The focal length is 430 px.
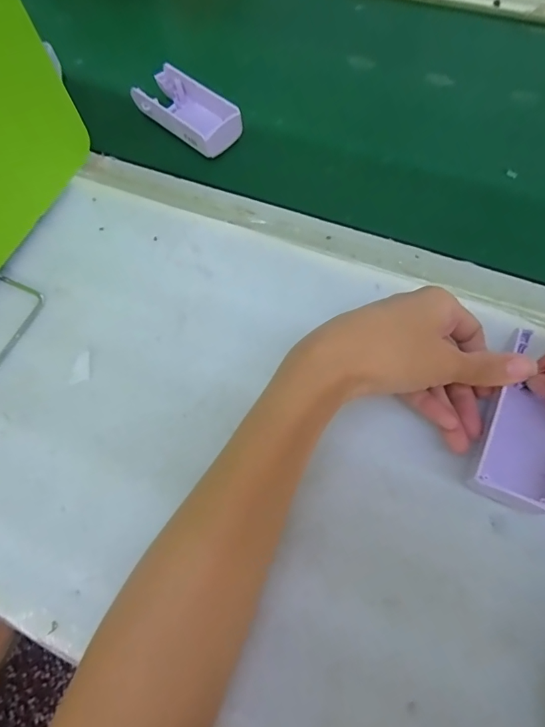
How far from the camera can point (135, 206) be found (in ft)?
1.17

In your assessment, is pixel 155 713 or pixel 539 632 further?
pixel 539 632

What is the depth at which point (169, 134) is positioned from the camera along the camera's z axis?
40.1 cm

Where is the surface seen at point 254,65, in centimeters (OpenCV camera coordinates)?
(-2.0, -33.0, 47.0)

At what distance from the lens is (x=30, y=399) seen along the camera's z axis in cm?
29.2

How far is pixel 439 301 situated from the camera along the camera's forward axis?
0.792 ft

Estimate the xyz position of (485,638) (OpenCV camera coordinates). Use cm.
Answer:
(11.3, 14.5, 22.5)

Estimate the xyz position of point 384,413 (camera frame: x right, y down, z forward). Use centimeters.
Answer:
(7.0, 3.1, 26.4)

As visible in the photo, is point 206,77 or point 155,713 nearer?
point 155,713

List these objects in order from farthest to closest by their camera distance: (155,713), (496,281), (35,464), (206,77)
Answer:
(206,77), (496,281), (35,464), (155,713)

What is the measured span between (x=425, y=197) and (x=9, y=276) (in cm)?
34.2

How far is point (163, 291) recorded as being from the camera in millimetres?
317

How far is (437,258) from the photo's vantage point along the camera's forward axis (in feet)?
1.06

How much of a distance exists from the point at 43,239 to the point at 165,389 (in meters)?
0.17

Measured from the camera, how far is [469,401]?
258mm

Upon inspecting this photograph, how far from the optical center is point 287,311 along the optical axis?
0.998 feet

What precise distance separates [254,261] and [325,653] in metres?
0.26

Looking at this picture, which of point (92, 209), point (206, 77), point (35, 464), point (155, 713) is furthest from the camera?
point (206, 77)

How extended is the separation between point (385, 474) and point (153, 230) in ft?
0.83

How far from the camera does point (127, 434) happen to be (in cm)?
27.8

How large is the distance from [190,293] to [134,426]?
0.340ft

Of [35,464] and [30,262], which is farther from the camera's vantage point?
[30,262]

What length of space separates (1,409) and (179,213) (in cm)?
19.8
